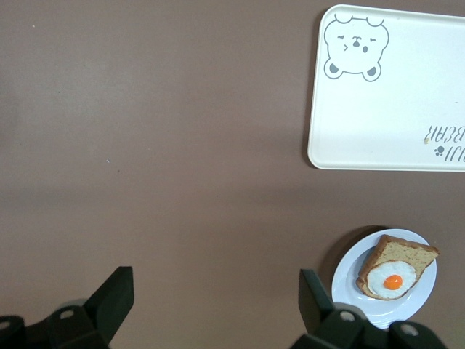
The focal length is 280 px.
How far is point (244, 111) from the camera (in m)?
0.472
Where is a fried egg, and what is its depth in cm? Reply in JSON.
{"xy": [389, 279], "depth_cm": 53.1}
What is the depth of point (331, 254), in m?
0.555
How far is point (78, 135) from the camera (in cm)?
44.6
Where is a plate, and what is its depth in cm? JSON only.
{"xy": [381, 313], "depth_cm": 57.2}
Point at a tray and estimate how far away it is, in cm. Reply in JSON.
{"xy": [388, 105], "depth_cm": 50.0}
